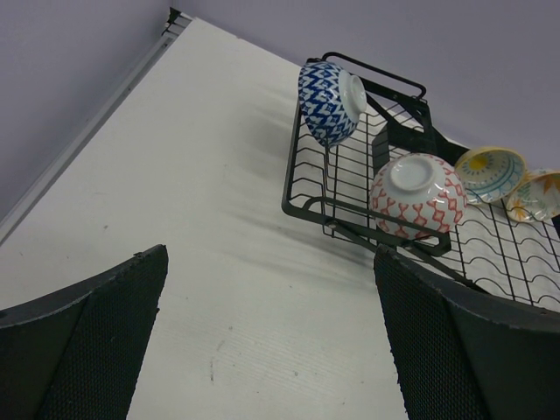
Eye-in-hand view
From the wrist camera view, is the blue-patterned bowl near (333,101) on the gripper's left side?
No
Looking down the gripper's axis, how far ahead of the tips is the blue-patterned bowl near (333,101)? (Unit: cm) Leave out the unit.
29
